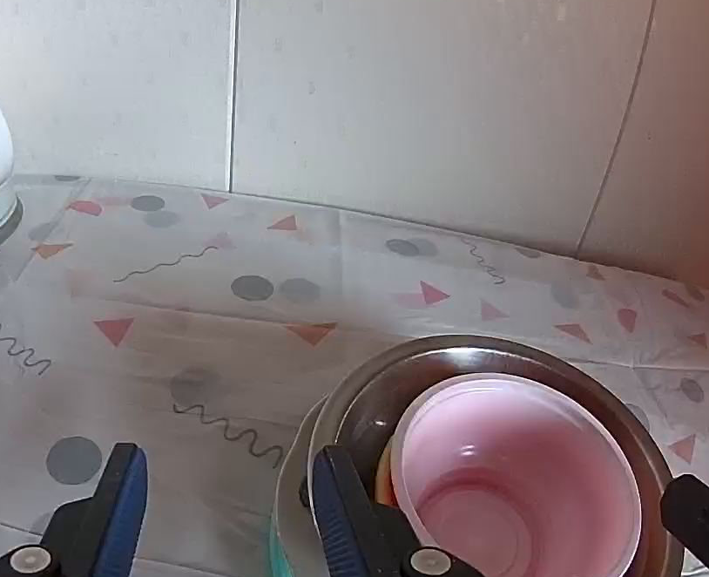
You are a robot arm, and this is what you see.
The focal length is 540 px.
### Which has the larger distance to the camera, the point at (590,512) or the point at (91,356)? Answer in JSON.
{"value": "point at (91,356)"}

### Let me know the depth of the point at (304,248). Use inches. Answer in JSON.
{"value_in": 17.2}

### Give me the depth of the point at (596,223). Use inches. Answer in JSON.
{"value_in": 22.3}

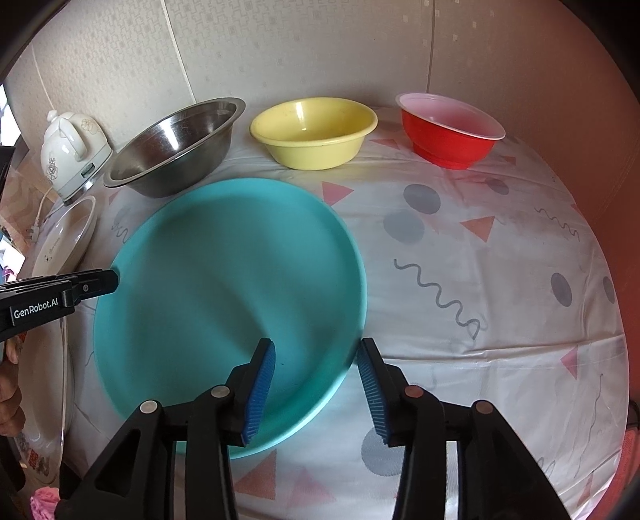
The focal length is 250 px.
### Which has the larger distance to the camera, the point at (385,240) or the point at (257,428)? Answer in JSON.
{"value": "point at (385,240)"}

### Let me know the depth of the point at (494,241). Use inches. Answer in JSON.
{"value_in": 6.0}

### Give me the depth of the point at (345,118). Use inches. Answer in JSON.
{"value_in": 8.5}

